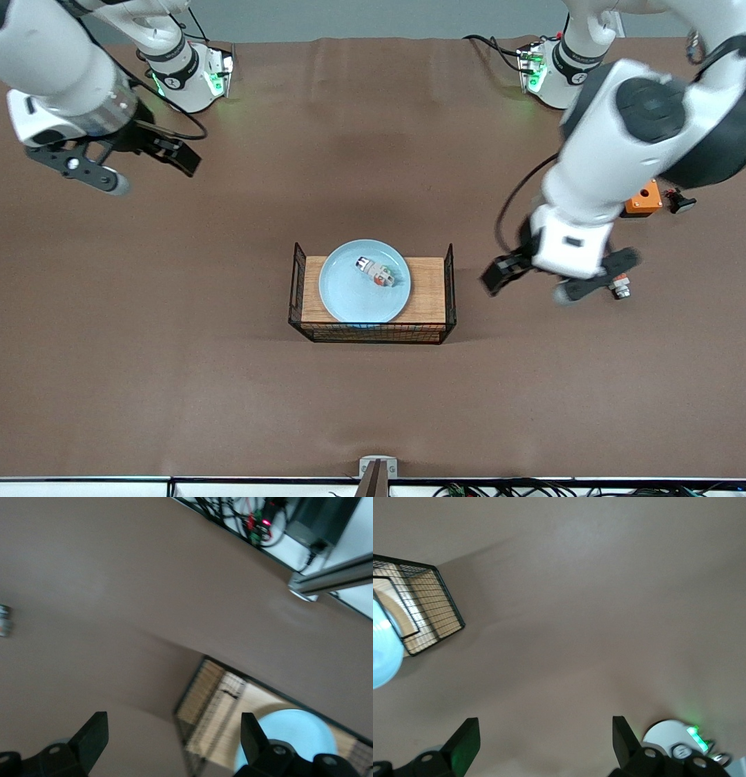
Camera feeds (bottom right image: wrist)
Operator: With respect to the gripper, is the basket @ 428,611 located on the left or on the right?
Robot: left
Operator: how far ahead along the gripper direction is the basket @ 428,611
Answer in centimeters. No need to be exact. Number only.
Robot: 30
